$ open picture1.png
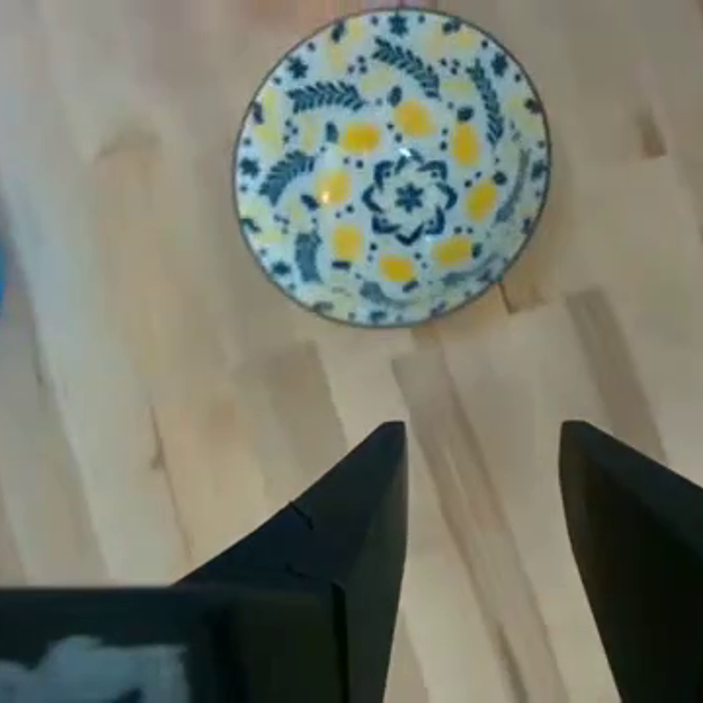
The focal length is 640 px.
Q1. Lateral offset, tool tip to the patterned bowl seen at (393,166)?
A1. Left: 31 millimetres.

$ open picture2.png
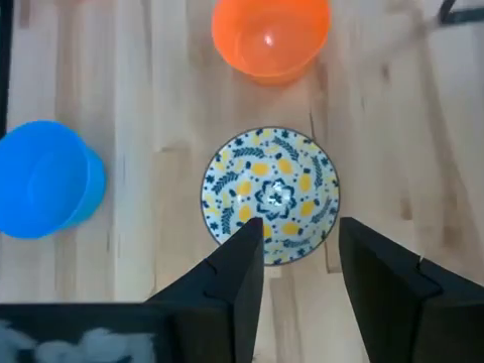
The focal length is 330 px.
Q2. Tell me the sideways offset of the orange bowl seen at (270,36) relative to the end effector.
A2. Left: 19 millimetres.

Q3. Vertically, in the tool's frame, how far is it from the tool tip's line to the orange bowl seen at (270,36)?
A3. Up: 77 millimetres.

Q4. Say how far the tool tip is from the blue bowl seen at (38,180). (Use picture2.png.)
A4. 381 millimetres.

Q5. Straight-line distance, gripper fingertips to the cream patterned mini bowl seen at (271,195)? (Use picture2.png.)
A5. 215 millimetres.

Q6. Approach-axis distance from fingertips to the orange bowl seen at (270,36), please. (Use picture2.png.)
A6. 299 millimetres.

